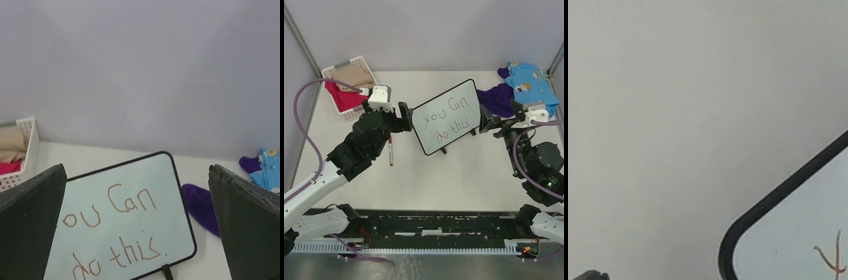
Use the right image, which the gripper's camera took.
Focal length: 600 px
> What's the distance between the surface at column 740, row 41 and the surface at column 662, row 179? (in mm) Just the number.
183
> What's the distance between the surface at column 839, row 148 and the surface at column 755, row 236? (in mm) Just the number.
66
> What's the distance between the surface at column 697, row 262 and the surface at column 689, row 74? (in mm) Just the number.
197
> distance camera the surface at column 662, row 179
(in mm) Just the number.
515
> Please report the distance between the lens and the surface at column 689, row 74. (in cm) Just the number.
58.7
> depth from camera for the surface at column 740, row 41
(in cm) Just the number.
61.8
